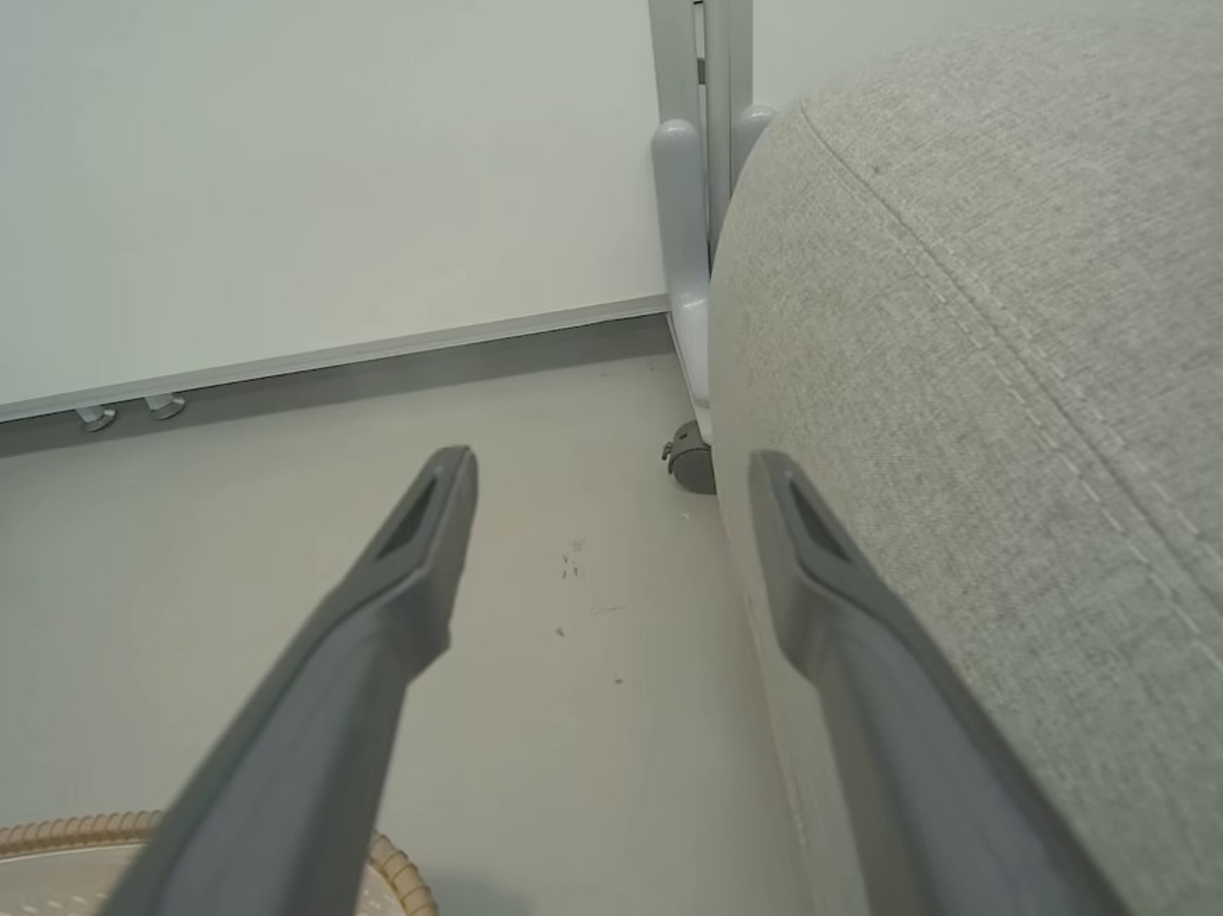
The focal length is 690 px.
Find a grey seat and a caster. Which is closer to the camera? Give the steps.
Grey seat: pixel (1110, 381), depth ≈ 12.8 cm
Caster: pixel (689, 451), depth ≈ 53.7 cm
Compare the depths: 12.8 < 53.7
Closer: grey seat
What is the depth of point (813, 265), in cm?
22.5
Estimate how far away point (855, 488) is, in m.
0.177
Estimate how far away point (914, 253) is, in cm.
18.6
